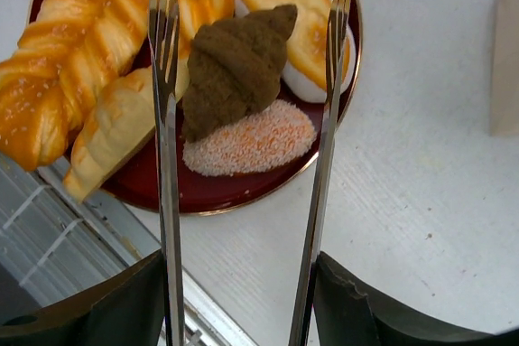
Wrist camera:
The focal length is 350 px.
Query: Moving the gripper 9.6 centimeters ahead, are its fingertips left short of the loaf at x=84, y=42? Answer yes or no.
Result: yes
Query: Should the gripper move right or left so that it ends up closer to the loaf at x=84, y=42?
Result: left
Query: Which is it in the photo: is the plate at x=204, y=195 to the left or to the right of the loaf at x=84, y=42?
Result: right
